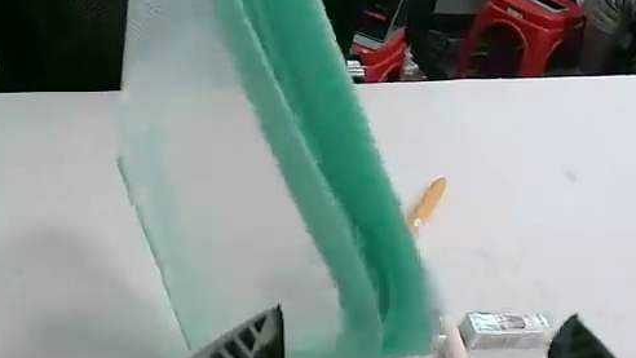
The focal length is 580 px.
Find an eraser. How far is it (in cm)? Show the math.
Location: (484, 331)
Edge pixels: (506, 313), (506, 348)
Apparent span = 348 - 313 = 35 px
Real span ≈ 2.1 cm
Distance from the camera = focal length * real span / apparent span = 580 * 2.1 / 35 = 34.8 cm
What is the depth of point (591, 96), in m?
0.664
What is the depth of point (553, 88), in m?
0.663
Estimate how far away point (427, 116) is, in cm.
55.8
